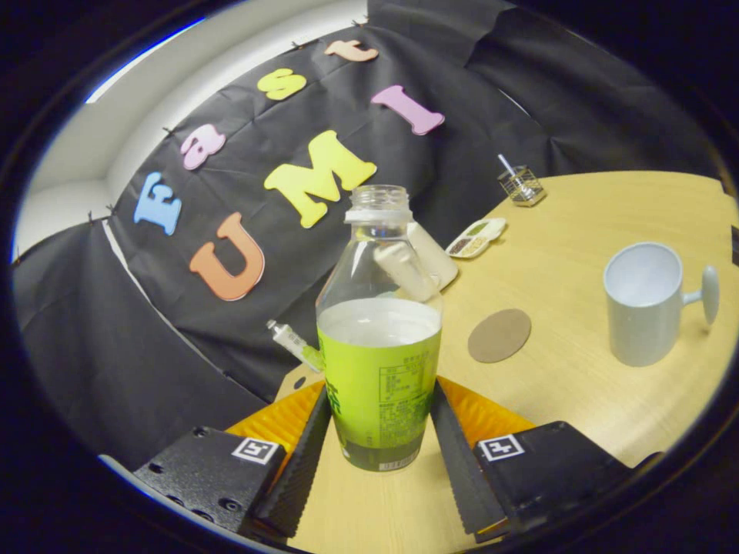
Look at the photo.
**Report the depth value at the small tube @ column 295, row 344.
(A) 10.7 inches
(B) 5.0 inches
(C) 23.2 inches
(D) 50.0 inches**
(C)

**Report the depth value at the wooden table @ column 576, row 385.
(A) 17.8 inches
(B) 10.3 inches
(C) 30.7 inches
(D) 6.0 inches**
(D)

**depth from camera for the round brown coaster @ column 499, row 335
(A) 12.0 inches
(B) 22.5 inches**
(A)

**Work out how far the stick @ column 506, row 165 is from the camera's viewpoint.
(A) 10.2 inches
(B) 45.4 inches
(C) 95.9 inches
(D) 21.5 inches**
(D)

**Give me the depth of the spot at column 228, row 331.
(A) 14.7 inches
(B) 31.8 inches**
(B)

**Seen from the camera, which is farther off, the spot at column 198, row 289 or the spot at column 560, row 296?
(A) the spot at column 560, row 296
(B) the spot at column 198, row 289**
(B)

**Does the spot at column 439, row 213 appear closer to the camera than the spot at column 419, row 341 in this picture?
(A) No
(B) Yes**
(A)

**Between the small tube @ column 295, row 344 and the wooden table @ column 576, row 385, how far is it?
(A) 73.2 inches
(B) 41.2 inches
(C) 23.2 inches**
(C)

